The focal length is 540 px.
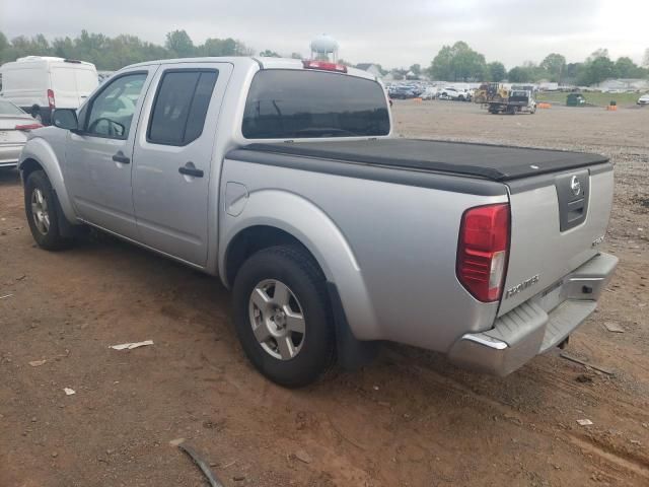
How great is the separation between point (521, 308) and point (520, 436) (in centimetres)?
74

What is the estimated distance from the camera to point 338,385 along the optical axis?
3.34 meters

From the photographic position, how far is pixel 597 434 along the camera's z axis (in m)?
2.88

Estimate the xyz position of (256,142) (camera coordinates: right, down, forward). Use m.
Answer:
(-0.46, -0.68, 3.60)

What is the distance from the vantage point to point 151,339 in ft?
12.6

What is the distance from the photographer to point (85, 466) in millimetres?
2588

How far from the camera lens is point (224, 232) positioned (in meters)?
3.45

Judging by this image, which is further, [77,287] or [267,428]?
[77,287]

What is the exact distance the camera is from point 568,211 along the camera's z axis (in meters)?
2.73

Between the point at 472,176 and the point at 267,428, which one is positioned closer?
the point at 472,176

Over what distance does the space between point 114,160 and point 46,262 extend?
5.89ft

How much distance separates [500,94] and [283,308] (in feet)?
141

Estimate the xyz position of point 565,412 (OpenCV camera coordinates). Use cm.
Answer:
(138, 97, 307)

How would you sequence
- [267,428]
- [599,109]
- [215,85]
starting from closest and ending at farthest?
[267,428] → [215,85] → [599,109]

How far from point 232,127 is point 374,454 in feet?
7.05

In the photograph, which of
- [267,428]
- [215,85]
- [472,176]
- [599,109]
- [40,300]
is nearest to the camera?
[472,176]

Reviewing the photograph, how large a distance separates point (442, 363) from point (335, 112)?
209 cm

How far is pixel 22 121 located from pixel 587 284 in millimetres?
9663

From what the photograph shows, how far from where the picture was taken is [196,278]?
5.00 m

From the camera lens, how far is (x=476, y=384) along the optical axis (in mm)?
3348

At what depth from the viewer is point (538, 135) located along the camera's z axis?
2086 centimetres

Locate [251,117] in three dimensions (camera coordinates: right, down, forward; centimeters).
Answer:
(-49, -85, 359)
